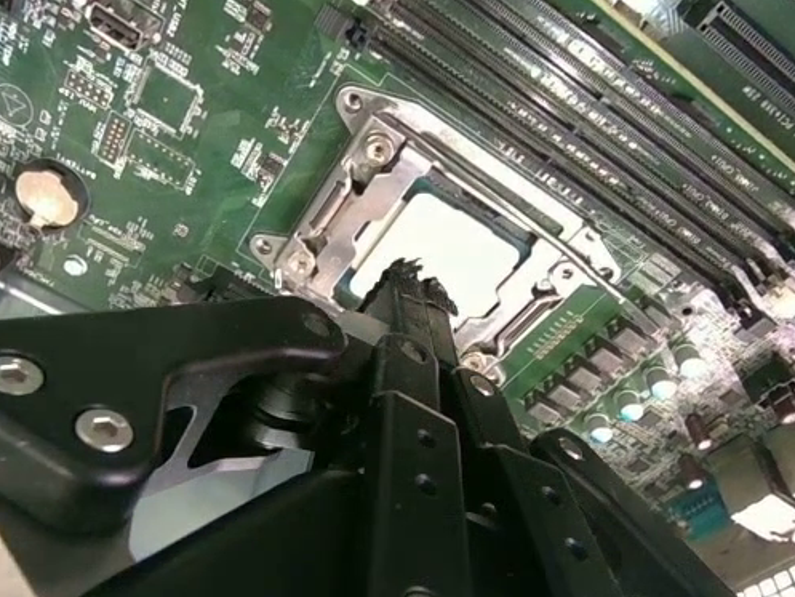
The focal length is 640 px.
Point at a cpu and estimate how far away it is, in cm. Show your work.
Pixel: (472, 244)
Edges: (378, 241), (511, 272)
Size in the image = √((511 − 378)² + (272 − 241)²) = 137 px
Actual size ≈ 4.2 cm
Depth = focal length × actual size / size in the image = 640 × 4.2 / 137 = 19.6 cm
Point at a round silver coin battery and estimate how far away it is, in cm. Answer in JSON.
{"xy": [50, 196], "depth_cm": 19.8}
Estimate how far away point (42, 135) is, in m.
0.19
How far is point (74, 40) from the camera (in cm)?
17.4
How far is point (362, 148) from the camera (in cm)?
17.8
